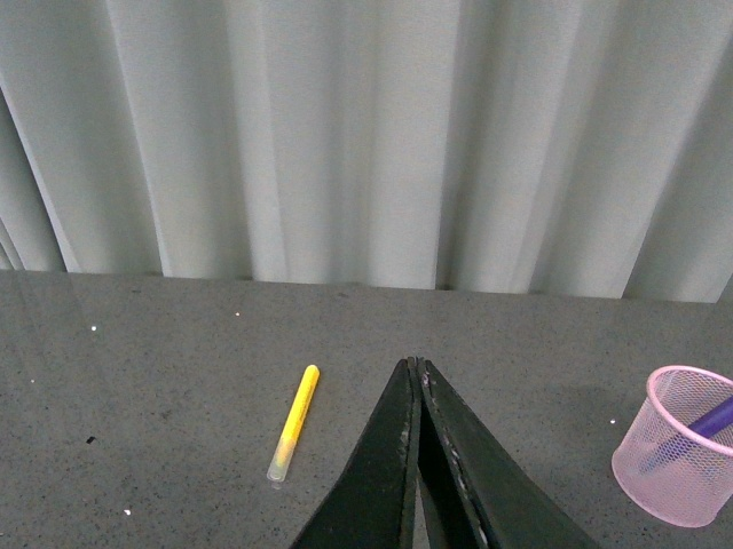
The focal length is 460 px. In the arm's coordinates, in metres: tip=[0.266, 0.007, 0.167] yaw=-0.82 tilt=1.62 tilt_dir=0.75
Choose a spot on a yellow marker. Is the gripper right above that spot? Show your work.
Yellow marker: pixel (291, 431)
Going straight down, the gripper lands: below the image
Gap right in the image ≈ -0.068 m
Gap up in the image ≈ 0.228 m
Image right, in the arm's axes = (cos(yaw), sin(yaw)) = (cos(-0.82), sin(-0.82)) = (0.682, -0.731)
Image up, in the arm's axes = (-sin(yaw), cos(yaw)) = (0.731, 0.682)
Move = gap right · image right + gap up · image up = -0.068 · (0.682, -0.731) + 0.228 · (0.731, 0.682) = (0.120, 0.205) m
Target = tip + move = (0.266, 0.007) + (0.120, 0.205) = (0.386, 0.212) m
Length of the move = √(0.120² + 0.205²) = 0.238 m
Lined up (within 0.02 m)? 0.238 ≥ 0.02, so no
